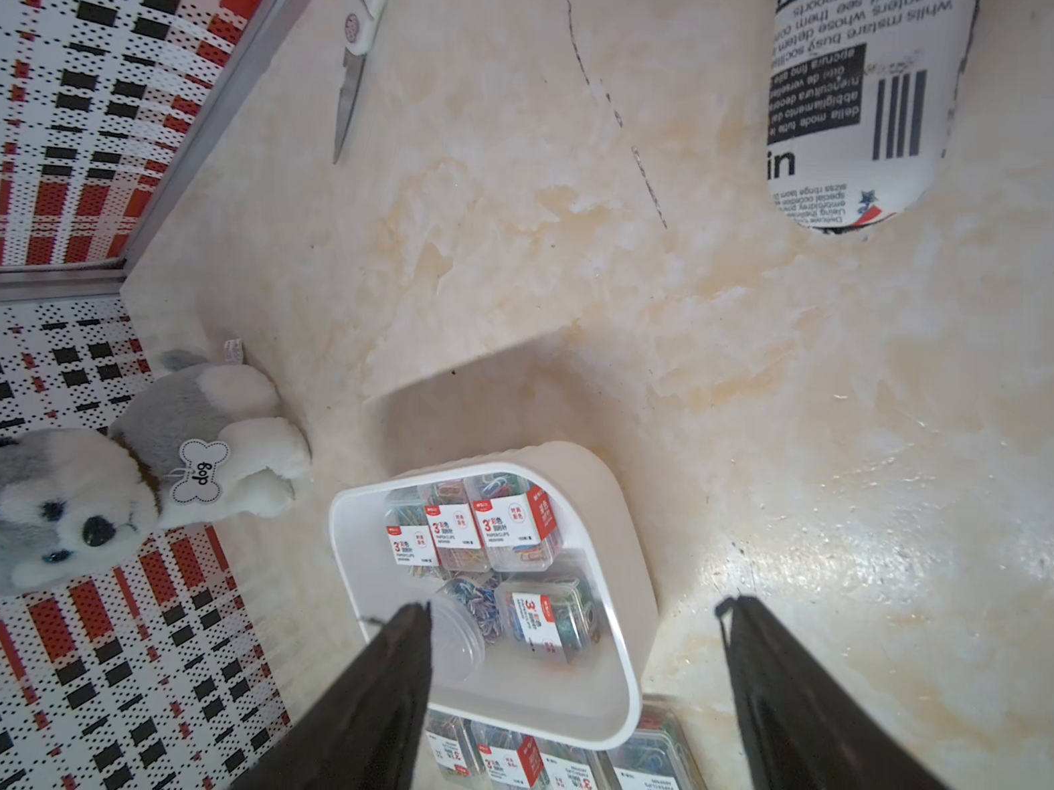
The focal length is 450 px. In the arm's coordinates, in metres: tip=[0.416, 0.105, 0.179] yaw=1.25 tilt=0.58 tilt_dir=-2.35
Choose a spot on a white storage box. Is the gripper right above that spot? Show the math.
White storage box: pixel (577, 704)
Spot straight below the gripper: (740, 424)
Gap right in the picture ≈ -0.076 m
Gap up in the picture ≈ -0.174 m
Picture right, in the arm's axes = (cos(yaw), sin(yaw)) = (cos(1.25), sin(1.25)) = (0.315, 0.949)
Picture up, in the arm's axes = (-sin(yaw), cos(yaw)) = (-0.949, 0.315)
Move = gap right × picture right + gap up × picture up = -0.076 × (0.315, 0.949) + (-0.174) × (-0.949, 0.315) = (0.141, -0.127) m
Target = tip + move = (0.416, 0.105) + (0.141, -0.127) = (0.557, -0.022) m
Distance to move = √(0.141² + (-0.127)²) = 0.190 m
Lined up (within 0.02 m)? 0.190 ≥ 0.02, so no
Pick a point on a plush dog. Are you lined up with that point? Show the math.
Plush dog: pixel (50, 504)
Spot straight below the gripper: (740, 424)
Gap right in the picture ≈ -0.440 m
Gap up in the picture ≈ -0.084 m
Picture right, in the arm's axes = (cos(yaw), sin(yaw)) = (cos(1.25), sin(1.25)) = (0.315, 0.949)
Picture up, in the arm's axes = (-sin(yaw), cos(yaw)) = (-0.949, 0.315)
Move = gap right × picture right + gap up × picture up = -0.440 × (0.315, 0.949) + (-0.084) × (-0.949, 0.315) = (-0.059, -0.444) m
Target = tip + move = (0.416, 0.105) + (-0.059, -0.444) = (0.357, -0.339) m
Distance to move = √((-0.059)² + (-0.444)²) = 0.448 m
Lined up (within 0.02 m)? 0.448 ≥ 0.02, so no
